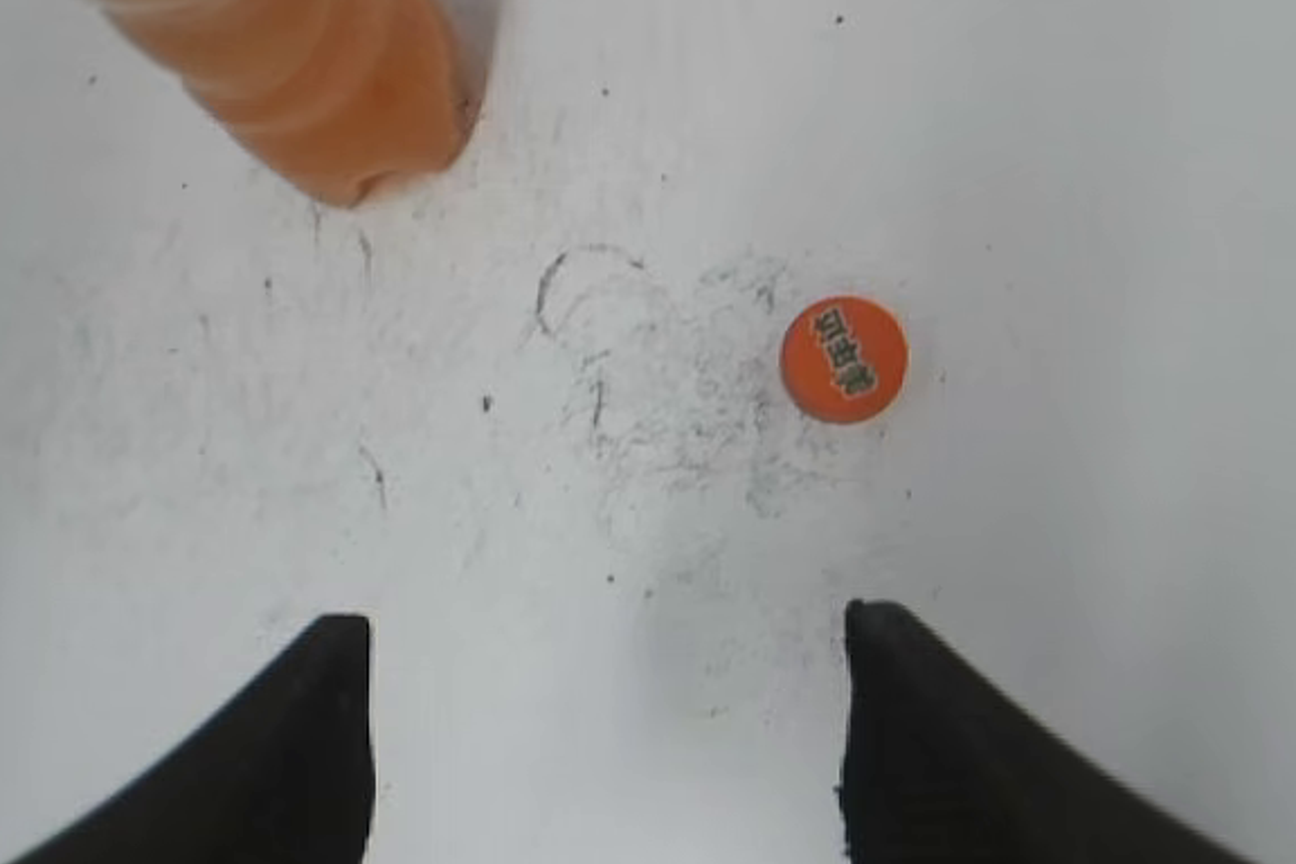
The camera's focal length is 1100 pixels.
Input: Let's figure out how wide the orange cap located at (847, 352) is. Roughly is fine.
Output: 3 cm.
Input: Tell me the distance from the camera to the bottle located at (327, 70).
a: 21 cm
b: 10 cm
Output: a
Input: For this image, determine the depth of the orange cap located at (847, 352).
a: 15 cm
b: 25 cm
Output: b
